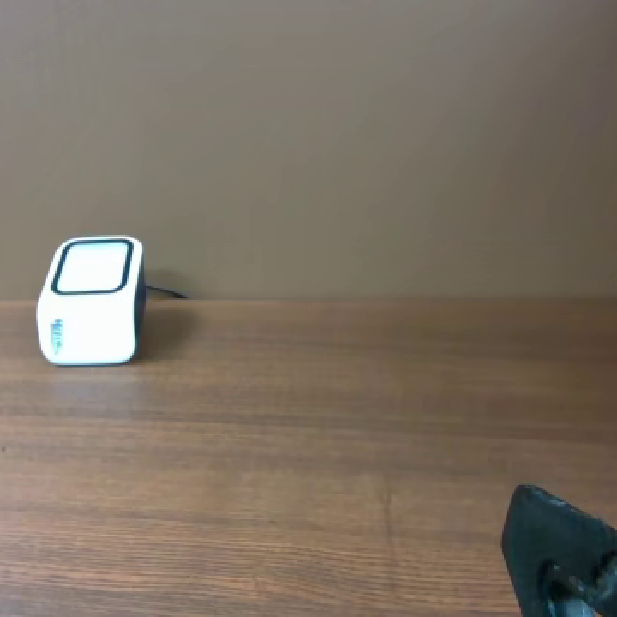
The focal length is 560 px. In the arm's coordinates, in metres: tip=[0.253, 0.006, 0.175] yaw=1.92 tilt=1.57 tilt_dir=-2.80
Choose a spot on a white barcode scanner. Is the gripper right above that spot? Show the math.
White barcode scanner: at (91, 305)
Where the gripper would land: below the image
Error right in the image ~ -0.136 m
Error up in the image ~ 0.386 m
Image right, in the arm's axes = (cos(yaw), sin(yaw)) = (cos(1.92), sin(1.92)) = (-0.342, 0.940)
Image up, in the arm's axes = (-sin(yaw), cos(yaw)) = (-0.940, -0.342)
Move = error right * image right + error up * image up = -0.136 * (-0.342, 0.940) + 0.386 * (-0.940, -0.342) = (-0.316, -0.260) m
Goal = tip + move = (0.253, 0.006) + (-0.316, -0.260) = (-0.063, -0.254) m
Distance to move = sqrt((-0.316)**2 + (-0.260)**2) = 0.409 m
Lined up (within 0.02 m)? 0.409 >= 0.02, so no
